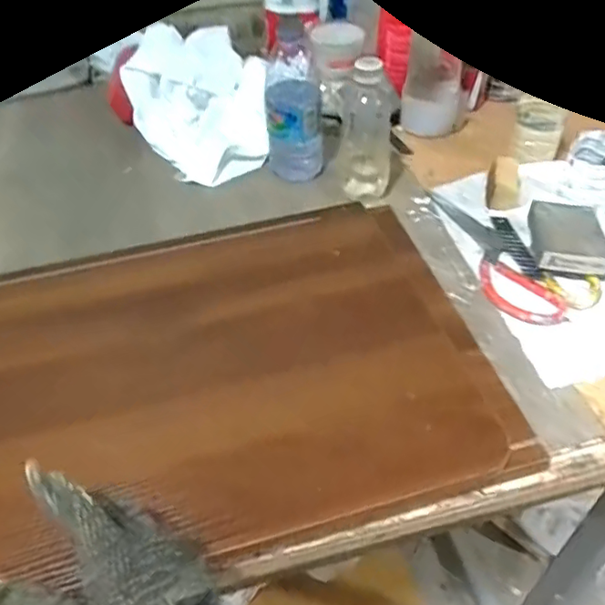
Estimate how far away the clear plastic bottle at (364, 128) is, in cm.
67.6
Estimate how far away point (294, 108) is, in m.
0.692
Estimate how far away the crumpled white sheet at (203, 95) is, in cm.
82.5
